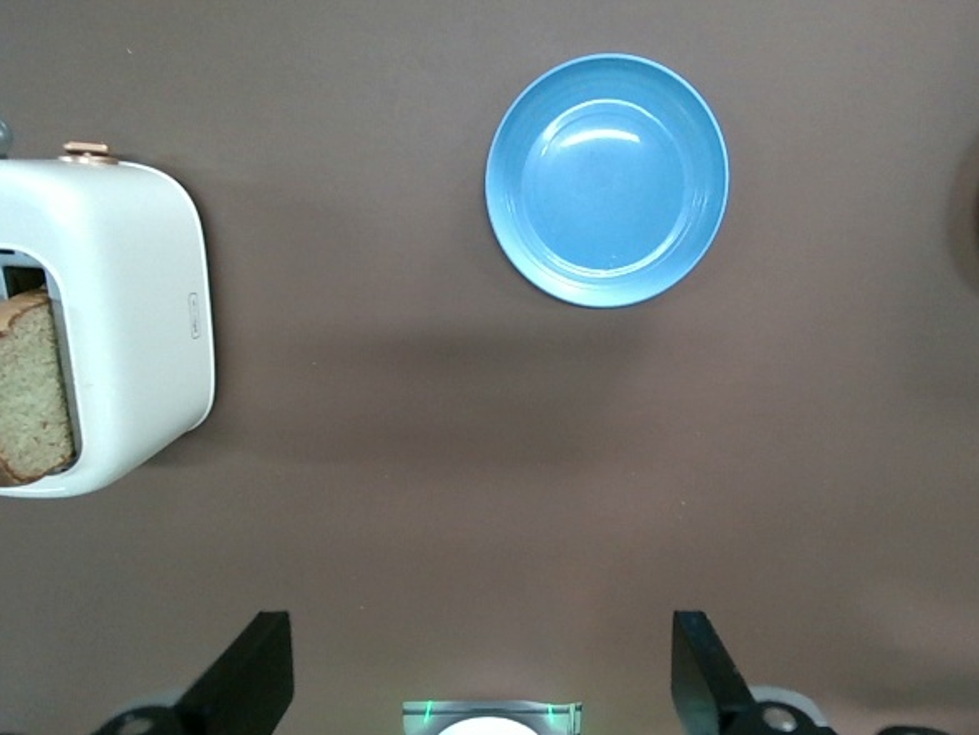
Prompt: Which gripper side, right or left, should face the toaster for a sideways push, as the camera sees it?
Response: left

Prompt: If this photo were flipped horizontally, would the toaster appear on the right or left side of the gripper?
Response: right

